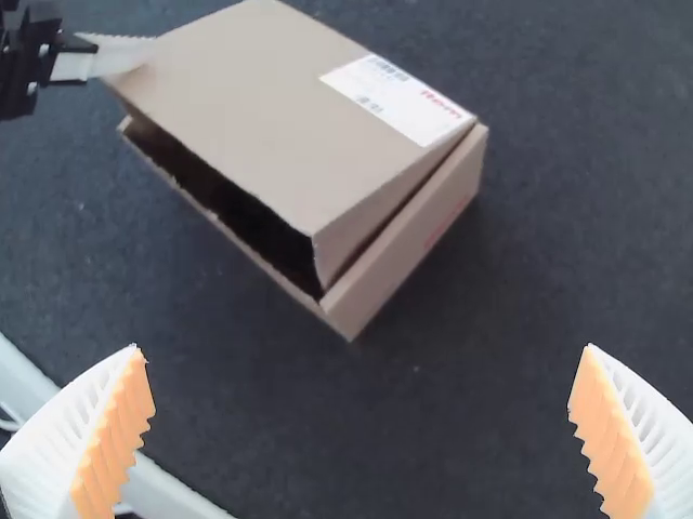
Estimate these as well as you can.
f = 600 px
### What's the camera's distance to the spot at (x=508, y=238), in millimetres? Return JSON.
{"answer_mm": 366}

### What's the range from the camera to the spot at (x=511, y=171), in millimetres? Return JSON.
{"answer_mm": 379}

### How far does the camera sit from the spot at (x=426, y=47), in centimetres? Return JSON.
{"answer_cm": 41.4}

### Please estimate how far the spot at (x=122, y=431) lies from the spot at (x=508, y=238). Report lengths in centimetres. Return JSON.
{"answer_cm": 29.8}

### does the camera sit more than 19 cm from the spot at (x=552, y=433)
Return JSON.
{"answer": true}

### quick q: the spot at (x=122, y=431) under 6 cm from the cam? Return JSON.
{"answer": false}

